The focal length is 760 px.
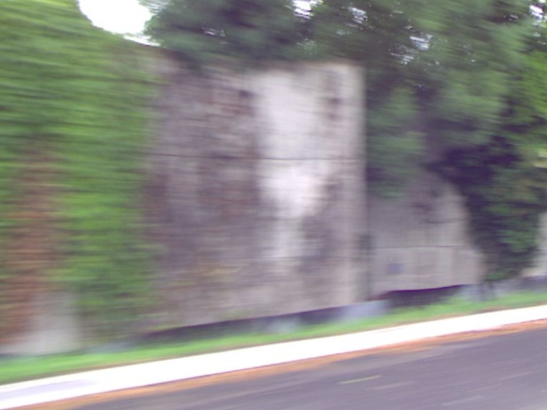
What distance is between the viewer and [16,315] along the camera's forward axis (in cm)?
884

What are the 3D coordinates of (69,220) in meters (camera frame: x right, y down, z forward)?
(-2.22, 0.16, 8.54)

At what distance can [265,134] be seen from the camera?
12.0 meters

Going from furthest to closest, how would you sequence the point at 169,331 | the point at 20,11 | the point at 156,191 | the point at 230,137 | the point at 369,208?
1. the point at 369,208
2. the point at 230,137
3. the point at 156,191
4. the point at 169,331
5. the point at 20,11

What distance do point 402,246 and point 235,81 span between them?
17.5ft

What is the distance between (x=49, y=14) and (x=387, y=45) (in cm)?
592

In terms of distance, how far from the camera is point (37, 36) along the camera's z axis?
8650 mm

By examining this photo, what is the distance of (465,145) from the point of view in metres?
15.4

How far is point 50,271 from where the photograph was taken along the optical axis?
28.6ft

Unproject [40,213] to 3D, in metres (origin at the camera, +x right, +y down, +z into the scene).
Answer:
(-2.61, 0.10, 8.79)

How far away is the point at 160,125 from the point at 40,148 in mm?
2560

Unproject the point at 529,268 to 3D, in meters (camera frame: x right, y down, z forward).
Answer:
(5.21, 1.25, 15.02)

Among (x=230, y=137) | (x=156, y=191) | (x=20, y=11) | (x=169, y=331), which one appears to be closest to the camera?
(x=20, y=11)

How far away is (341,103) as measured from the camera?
11888 millimetres

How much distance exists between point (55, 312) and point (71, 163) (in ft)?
5.36

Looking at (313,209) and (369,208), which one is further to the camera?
(369,208)

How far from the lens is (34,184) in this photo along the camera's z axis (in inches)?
345

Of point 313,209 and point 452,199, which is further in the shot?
point 452,199

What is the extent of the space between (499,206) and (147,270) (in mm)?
7206

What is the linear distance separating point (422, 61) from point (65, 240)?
6.13 m

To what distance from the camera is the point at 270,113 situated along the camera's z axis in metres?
12.0

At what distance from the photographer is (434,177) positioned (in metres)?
15.4

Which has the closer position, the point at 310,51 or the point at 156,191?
the point at 156,191
